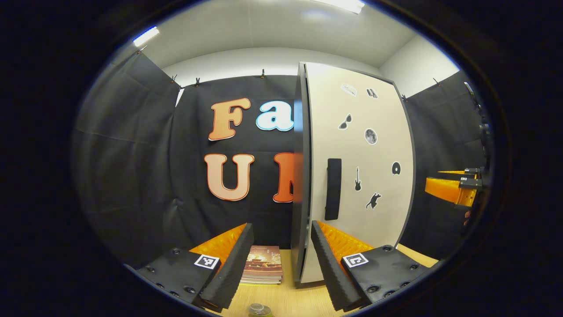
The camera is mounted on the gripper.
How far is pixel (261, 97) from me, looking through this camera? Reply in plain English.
The estimated depth of pixel (261, 97) from the camera is 32.1 in.

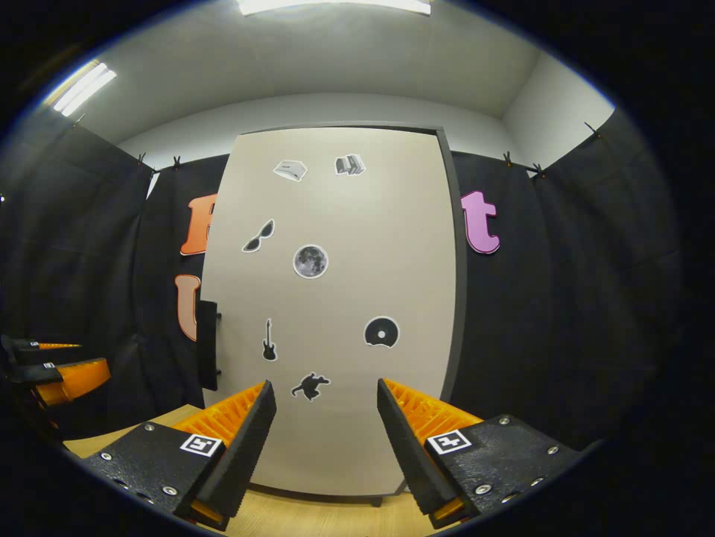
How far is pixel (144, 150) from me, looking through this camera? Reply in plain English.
The estimated depth of pixel (144, 150) from the camera is 41.5 in.

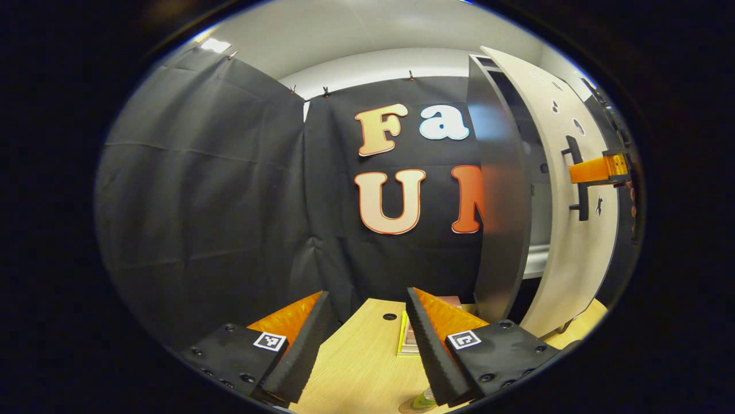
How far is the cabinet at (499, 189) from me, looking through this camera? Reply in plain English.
The estimated depth of the cabinet at (499, 189) from the camera is 14.3 in.

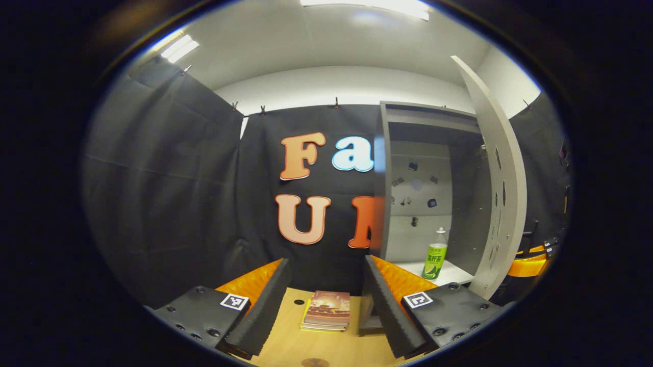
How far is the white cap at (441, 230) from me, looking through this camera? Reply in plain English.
The estimated depth of the white cap at (441, 230) from the camera is 15.0 in.

